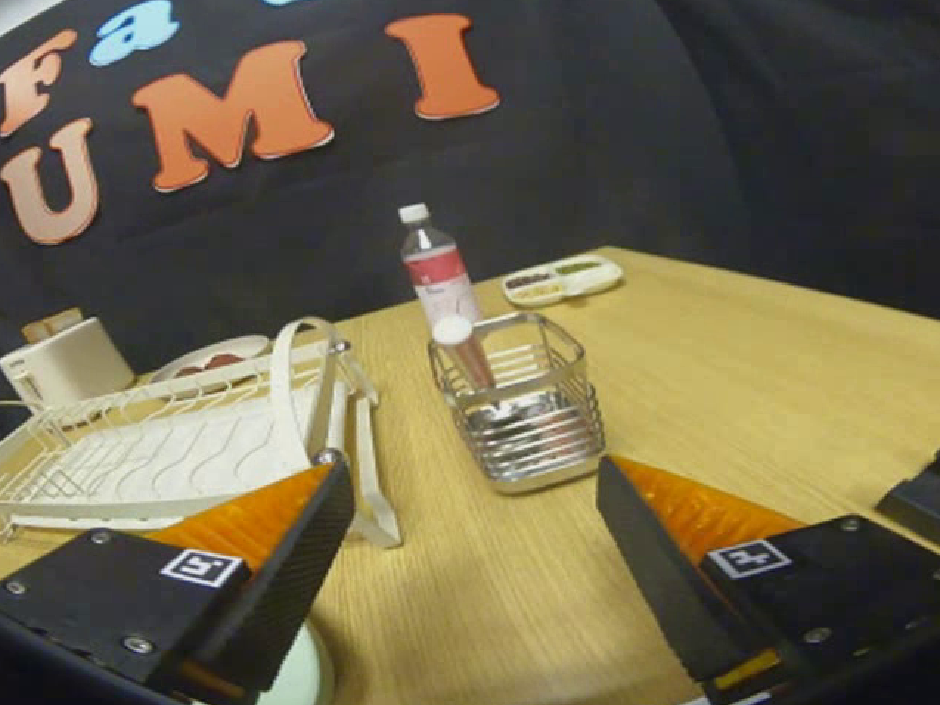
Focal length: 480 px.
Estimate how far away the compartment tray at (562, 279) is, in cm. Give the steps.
True size ≈ 15.8 cm
Edges: (505, 295), (620, 266)
Size in the image = √((620 - 505)² + (295 - 266)²) = 119 px
Depth = focal length × true size / size in the image = 480 × 15.8 / 119 = 63.7 cm
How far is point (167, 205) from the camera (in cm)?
75.2
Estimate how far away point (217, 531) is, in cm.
9.5
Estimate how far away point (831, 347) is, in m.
0.281
